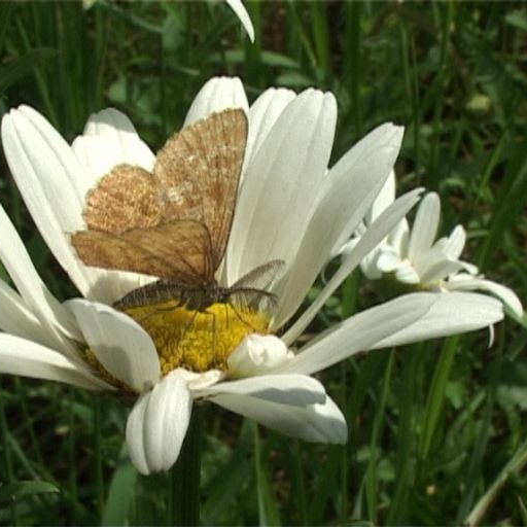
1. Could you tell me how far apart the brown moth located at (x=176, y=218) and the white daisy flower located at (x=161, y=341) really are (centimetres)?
1.0 cm.
